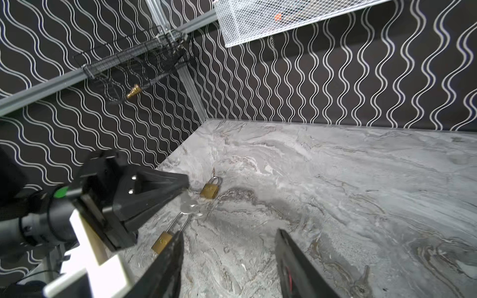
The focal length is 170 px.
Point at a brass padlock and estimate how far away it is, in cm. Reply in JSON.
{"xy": [209, 191], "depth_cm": 48.9}
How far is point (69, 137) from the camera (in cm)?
54.0
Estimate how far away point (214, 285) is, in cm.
32.4
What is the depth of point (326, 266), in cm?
28.9
